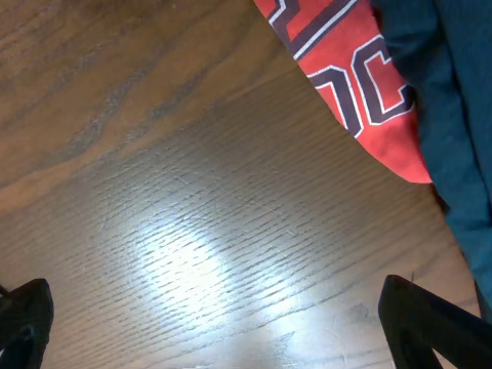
The forward distance from the fingertips along the approach axis to the red T-shirt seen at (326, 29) is 5 in.
Aligning the TCP with the red T-shirt requires a shift to the right.
The sideways correction needed to align the end effector with the navy garment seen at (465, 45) is 5 in to the right.
Looking down the gripper's axis, the fingertips are behind the navy garment by 4 in.
For pointing at the navy garment, the required shift in the wrist image is up.
In the gripper's frame, the red T-shirt sits relative to its pointing line, up or down, at 3 in up.
